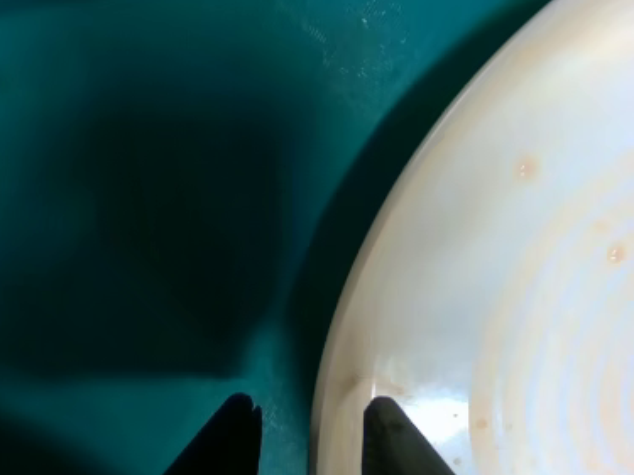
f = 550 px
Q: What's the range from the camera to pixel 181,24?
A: 91mm
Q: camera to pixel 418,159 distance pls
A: 103mm
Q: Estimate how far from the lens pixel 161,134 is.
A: 95mm
